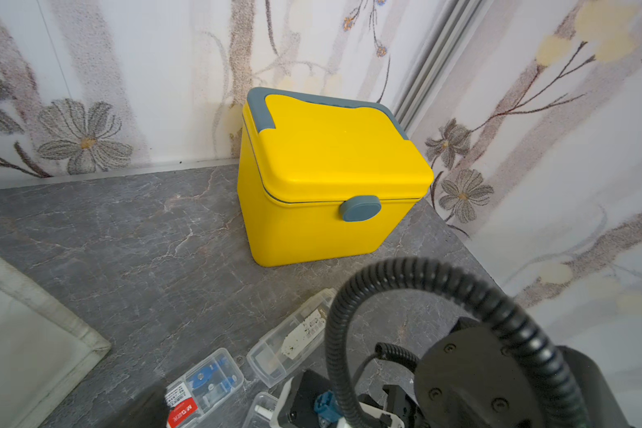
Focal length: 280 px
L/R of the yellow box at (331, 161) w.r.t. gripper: right
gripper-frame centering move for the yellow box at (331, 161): 25 mm to the right, 33 mm up
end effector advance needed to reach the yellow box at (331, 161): 217 mm
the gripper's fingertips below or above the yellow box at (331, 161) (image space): below
